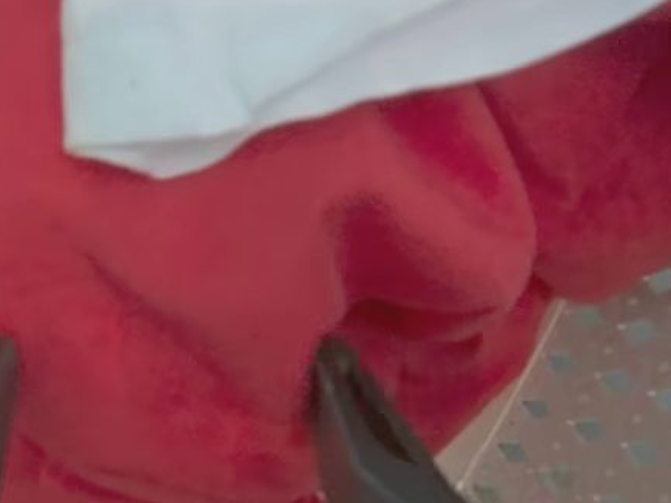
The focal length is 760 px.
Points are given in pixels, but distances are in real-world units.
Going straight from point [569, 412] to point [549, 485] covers 16 mm.
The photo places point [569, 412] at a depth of 164 mm.
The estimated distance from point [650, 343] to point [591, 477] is 28 mm.
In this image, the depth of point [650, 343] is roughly 156 mm.
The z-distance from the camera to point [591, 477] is 152 mm.
